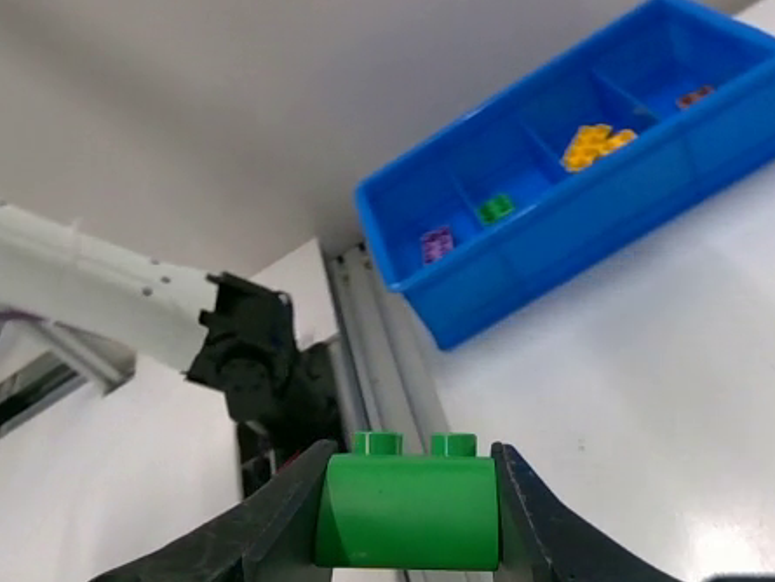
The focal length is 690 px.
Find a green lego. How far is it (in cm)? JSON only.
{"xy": [408, 509], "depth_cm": 11.9}
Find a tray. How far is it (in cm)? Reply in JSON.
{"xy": [598, 218], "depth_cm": 53.5}
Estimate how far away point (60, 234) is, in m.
0.45
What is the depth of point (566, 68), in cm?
64.1
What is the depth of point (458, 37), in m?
0.71
